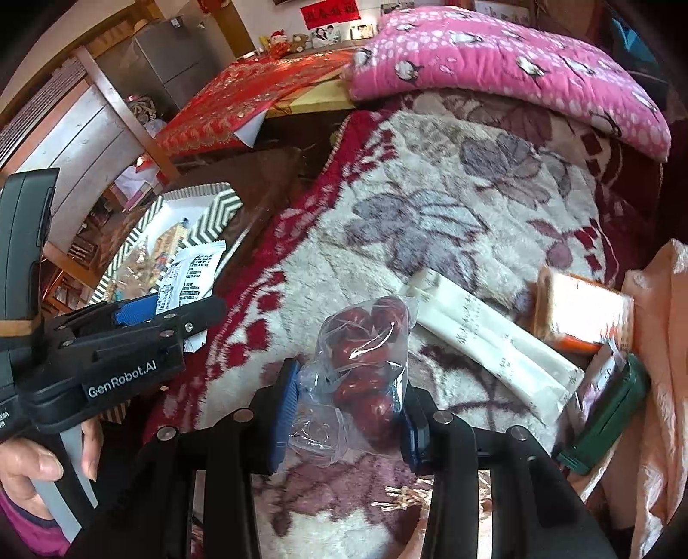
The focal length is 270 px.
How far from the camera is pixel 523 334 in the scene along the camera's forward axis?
146 millimetres

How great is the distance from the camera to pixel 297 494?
149 mm

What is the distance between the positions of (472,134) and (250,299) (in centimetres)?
33.6

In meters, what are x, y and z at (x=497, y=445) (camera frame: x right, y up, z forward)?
(0.050, -0.047, 0.062)

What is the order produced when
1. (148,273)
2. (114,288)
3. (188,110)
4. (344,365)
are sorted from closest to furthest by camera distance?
1. (344,365)
2. (148,273)
3. (114,288)
4. (188,110)

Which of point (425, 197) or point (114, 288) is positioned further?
point (114, 288)

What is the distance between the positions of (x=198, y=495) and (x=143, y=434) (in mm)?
154

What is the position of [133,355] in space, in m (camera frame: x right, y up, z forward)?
(-0.081, -0.023, 0.078)

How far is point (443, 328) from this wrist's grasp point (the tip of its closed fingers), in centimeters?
8.0

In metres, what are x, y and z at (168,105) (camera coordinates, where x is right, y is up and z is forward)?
(-1.611, 1.805, 1.594)

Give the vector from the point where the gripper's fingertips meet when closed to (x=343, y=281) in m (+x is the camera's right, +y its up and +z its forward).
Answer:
(0.002, 0.049, 0.096)

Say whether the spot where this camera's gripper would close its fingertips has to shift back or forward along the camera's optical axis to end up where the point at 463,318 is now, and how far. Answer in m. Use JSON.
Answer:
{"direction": "forward", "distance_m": 0.036}

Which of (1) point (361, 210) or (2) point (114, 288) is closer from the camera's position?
(1) point (361, 210)

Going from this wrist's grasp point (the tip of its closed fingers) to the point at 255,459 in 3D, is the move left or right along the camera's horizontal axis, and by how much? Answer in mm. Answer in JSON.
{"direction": "left", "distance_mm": 25}

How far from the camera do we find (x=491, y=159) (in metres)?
0.253

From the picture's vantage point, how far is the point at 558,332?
0.455ft

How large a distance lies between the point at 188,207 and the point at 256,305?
0.858 feet

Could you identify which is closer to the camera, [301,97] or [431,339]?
[431,339]

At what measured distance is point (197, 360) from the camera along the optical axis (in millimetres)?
242

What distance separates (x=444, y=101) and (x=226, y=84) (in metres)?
1.488

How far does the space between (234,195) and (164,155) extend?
0.358 m

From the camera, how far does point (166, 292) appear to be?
157 millimetres

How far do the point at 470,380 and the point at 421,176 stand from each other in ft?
0.726

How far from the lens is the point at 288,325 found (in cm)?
22.1

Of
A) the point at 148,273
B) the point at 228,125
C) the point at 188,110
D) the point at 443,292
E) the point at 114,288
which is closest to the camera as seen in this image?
the point at 443,292

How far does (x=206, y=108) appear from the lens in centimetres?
85.3

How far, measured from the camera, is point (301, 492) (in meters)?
0.149
